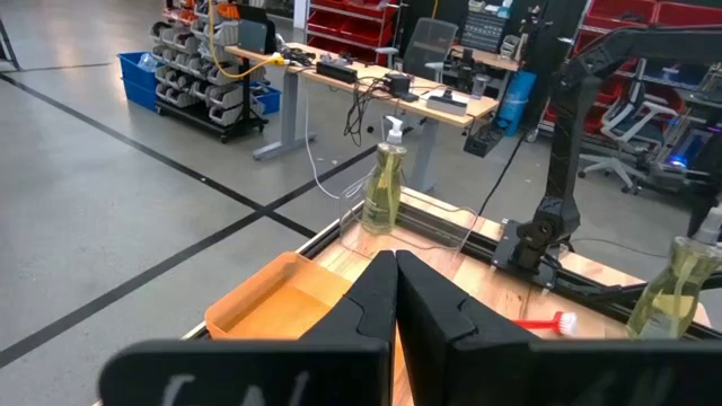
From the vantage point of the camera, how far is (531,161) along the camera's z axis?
12.265 feet

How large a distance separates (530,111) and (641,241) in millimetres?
1994

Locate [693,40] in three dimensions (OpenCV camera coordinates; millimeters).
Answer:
(436, -220, 480)

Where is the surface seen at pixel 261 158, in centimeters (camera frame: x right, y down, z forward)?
(-80.8, -37.6, 287.0)

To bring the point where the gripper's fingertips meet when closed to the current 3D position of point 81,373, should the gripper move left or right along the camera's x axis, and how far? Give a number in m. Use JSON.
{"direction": "left", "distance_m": 1.012}

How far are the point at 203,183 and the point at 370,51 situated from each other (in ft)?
10.597

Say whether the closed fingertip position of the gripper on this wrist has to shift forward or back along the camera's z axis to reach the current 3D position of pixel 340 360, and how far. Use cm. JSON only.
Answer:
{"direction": "back", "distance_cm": 7.5}

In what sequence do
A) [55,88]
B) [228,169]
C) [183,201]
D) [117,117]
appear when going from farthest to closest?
[55,88] → [117,117] → [228,169] → [183,201]

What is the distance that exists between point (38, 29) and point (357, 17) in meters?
4.112

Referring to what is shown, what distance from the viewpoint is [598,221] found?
2.898 metres

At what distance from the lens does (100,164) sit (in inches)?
96.65

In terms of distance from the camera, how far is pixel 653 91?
351.7 centimetres

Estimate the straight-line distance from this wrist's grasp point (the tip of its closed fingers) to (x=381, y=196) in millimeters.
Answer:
625

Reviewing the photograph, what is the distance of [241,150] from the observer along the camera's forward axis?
294.2 cm

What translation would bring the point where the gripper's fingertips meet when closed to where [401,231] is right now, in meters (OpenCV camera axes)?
(0.074, 0.039, 0.722)

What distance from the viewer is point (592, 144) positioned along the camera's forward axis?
12.532ft

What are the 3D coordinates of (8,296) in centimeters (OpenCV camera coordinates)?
(-147.2, 37.2, 149.8)

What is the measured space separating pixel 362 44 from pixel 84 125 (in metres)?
3.270

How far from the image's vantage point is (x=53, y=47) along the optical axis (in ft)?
13.804

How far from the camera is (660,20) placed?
3.515 metres

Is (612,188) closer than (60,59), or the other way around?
(612,188)

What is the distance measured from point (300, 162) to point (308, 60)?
79.3 cm

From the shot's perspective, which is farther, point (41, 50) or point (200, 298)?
point (41, 50)

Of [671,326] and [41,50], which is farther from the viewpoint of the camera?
[41,50]

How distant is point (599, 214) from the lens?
299.6cm

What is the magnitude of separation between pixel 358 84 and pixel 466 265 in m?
1.623

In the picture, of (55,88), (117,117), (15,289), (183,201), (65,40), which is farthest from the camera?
(65,40)
